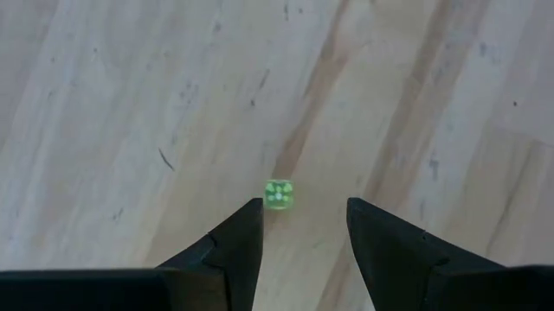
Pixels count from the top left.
the tiny green cube near <277, 194> lateral offset - Left by 0.4 inches
TCP to the tiny green cube near <277, 194> along tool axis - 1.2 inches
